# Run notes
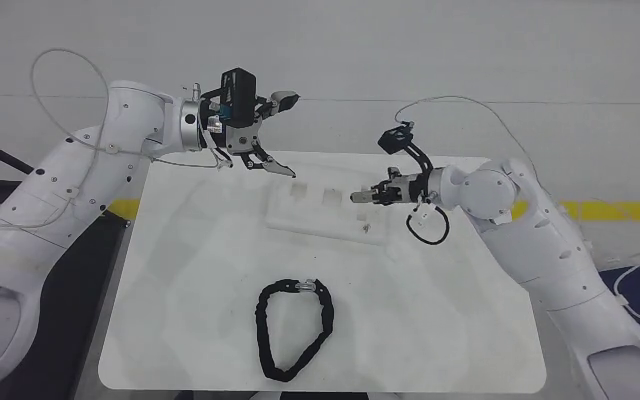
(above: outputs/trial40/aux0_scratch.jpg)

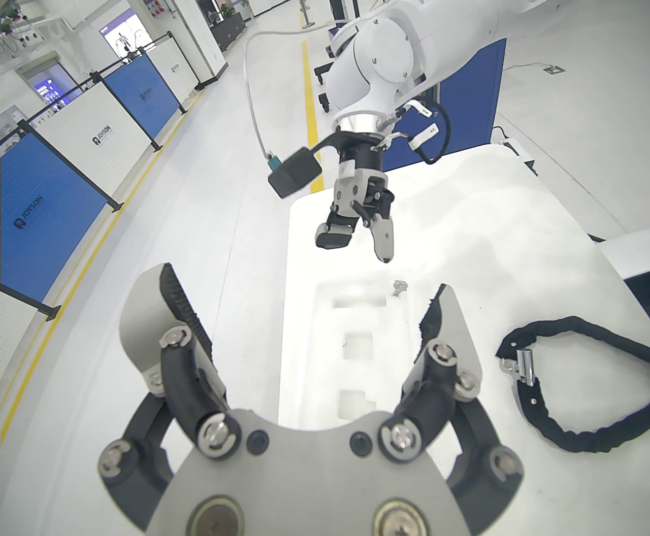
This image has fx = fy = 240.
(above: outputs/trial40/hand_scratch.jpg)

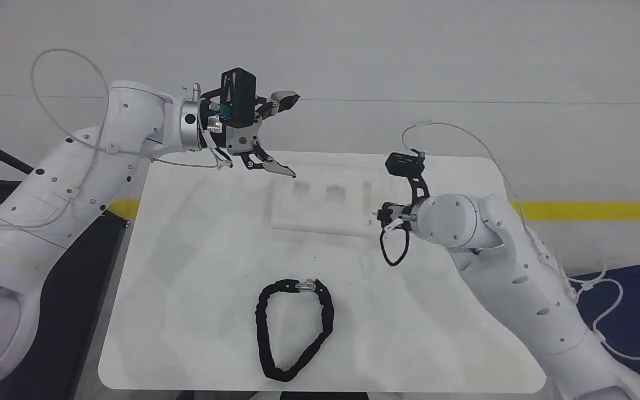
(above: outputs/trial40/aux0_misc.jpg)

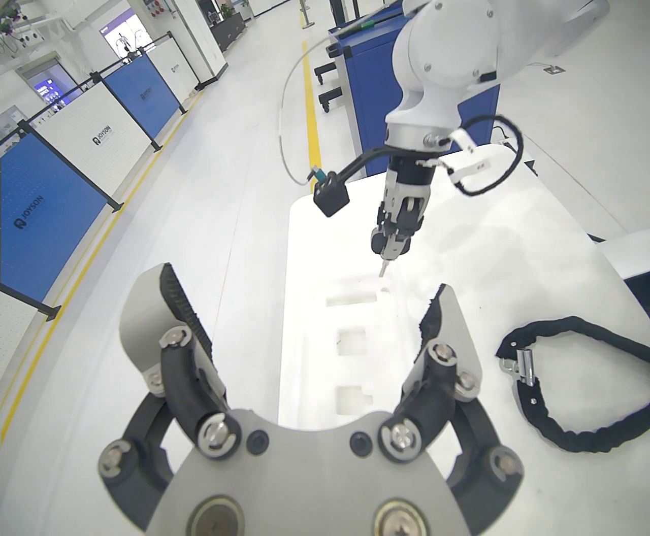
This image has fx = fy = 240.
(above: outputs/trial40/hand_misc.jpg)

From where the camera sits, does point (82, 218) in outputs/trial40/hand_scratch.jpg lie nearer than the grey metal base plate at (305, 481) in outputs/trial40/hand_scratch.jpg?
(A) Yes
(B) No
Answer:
(B) No
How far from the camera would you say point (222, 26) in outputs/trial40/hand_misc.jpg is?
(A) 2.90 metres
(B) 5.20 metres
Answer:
(B) 5.20 metres
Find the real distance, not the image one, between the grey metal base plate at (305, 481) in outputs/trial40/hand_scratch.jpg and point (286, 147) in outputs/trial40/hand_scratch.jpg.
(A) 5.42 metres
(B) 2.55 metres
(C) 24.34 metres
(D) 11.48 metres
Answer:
(B) 2.55 metres
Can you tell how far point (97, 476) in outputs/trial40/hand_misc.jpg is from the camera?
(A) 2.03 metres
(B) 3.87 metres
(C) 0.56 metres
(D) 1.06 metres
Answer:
(D) 1.06 metres
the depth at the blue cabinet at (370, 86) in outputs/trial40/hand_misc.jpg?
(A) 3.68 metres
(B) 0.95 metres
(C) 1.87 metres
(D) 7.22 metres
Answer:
(B) 0.95 metres
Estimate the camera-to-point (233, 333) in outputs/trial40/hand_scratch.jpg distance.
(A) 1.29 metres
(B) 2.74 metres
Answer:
(A) 1.29 metres
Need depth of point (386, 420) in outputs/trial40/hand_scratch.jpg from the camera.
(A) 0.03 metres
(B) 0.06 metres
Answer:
(B) 0.06 metres
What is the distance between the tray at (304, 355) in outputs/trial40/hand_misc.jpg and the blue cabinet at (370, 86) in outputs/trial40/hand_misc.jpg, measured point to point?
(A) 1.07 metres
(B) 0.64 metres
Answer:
(A) 1.07 metres
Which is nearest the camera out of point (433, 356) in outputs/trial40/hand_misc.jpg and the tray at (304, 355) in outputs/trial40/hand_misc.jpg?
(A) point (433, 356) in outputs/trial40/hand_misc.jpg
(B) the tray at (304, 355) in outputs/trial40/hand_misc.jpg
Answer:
(A) point (433, 356) in outputs/trial40/hand_misc.jpg
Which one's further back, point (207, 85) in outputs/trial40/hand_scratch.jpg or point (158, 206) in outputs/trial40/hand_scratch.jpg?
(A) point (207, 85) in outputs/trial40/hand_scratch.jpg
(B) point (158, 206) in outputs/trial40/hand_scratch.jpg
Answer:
(A) point (207, 85) in outputs/trial40/hand_scratch.jpg
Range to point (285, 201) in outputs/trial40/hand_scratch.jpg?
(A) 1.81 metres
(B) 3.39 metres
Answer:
(A) 1.81 metres
